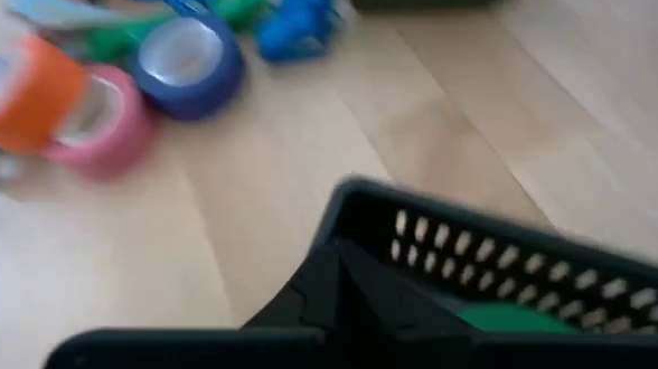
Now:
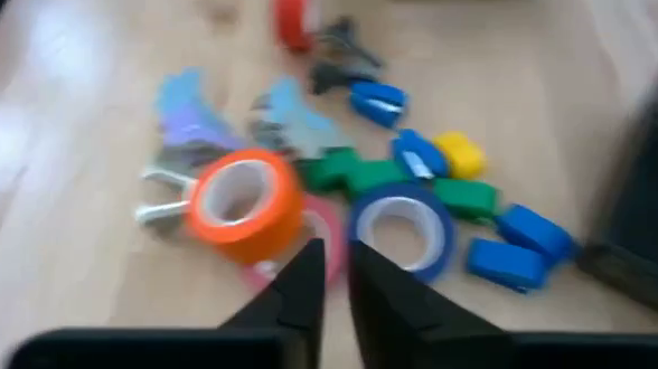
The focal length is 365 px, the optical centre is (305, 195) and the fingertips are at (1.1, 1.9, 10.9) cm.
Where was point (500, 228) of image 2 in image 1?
[275, 10]
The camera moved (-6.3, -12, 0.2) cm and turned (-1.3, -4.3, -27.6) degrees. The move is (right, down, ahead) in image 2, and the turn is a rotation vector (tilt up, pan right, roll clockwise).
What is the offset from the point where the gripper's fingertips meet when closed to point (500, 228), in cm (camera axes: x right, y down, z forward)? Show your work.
In image 1: (275, 10)
Lens distortion: small
Corrected for the turn = (275, 10) rotated by (1.3, 4.3, 27.6) degrees = (394, 12)
Parallax in y = 12 - 228 = -216 px
Pixels from centre = 12 - 195 = -183 px
Depth = (focal length × move down - pixels from centre × move ahead) / parallax = (365 × (-12) - (-183) × 0.2) / (-216) = (-4380 - (-36.6)) / (-216) = -4343.4 / (-216) = 20.1 cm
Right of the camera ≈ 10.9 cm
Down from the camera ≈ 1.8 cm
Offset = (right, down, depth) - fingertips = (10.9, 1.8, 20.1) - (1.1, 1.9, 10.9) = (9.8, -0.1, 9.2) cm
Between the fingers? no
